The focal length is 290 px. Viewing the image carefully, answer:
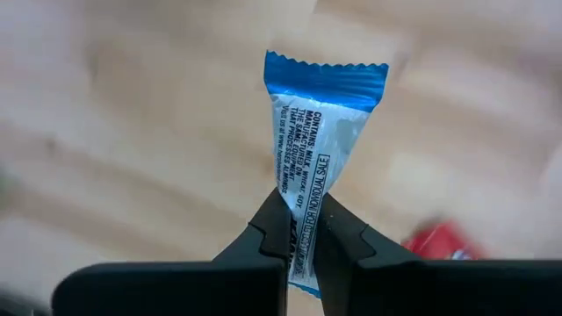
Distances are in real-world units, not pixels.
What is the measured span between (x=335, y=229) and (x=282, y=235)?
0.014m

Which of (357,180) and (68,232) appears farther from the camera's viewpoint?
(68,232)

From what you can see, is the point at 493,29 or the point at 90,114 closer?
the point at 493,29

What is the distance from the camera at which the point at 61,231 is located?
0.231 metres

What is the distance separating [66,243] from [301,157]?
9.73 inches

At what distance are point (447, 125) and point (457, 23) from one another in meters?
0.070

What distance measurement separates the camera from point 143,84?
21.6 cm

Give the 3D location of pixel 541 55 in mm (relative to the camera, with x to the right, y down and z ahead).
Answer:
(177, -68, 192)

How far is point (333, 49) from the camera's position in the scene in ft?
0.665

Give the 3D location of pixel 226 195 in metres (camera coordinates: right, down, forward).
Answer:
(-0.041, 0.030, 0.218)

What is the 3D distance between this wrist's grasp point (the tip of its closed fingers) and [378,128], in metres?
0.120

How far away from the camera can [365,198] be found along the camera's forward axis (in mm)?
210

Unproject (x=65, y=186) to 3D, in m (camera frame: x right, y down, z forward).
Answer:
(-0.172, 0.024, 0.228)

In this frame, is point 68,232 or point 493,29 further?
point 68,232

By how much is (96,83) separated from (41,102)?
0.048 meters

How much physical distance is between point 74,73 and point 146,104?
0.063 meters

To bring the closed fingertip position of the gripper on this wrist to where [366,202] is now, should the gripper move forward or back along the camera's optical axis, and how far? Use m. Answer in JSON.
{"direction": "forward", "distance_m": 0.101}

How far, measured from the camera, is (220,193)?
218 mm

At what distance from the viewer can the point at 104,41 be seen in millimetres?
215

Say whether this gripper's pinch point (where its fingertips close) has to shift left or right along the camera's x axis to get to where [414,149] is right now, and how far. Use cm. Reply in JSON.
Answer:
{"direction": "right", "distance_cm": 8.6}

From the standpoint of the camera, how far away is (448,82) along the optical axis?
0.651 ft

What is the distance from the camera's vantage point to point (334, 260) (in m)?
0.071

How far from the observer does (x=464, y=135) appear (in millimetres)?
201

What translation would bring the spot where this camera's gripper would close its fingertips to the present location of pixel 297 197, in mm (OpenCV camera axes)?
(-5, -7, -25)

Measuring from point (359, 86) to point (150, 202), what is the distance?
0.202 metres
